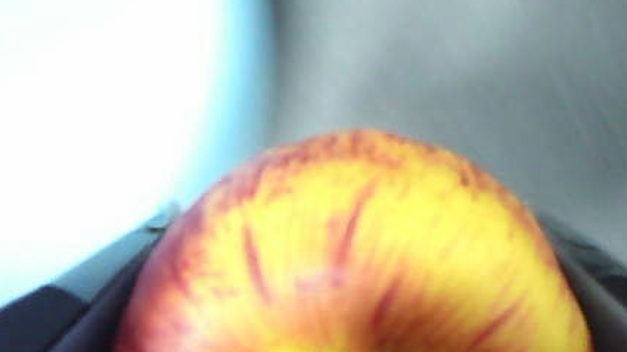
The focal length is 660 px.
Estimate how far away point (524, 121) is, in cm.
20.0
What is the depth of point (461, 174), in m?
0.090
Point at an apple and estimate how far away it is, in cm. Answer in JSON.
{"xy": [357, 261], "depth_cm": 7.9}
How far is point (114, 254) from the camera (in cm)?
10.7
